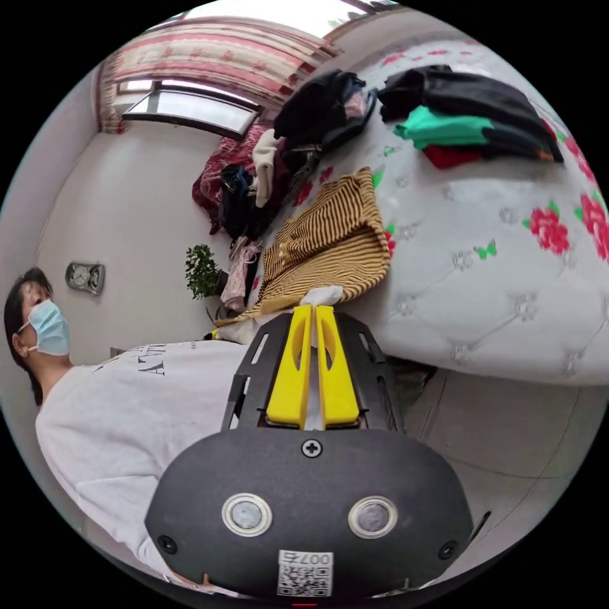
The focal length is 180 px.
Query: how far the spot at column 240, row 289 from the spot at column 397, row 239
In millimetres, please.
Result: The distance is about 716 mm.
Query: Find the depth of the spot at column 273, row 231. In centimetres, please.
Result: I'd estimate 78.1 cm.
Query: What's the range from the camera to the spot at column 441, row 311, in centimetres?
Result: About 18.4 cm from the camera.
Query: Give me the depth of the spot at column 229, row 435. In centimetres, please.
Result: 4.7 cm.
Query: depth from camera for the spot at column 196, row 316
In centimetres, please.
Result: Roughly 129.5 cm from the viewpoint.
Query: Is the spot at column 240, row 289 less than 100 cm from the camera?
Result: Yep.
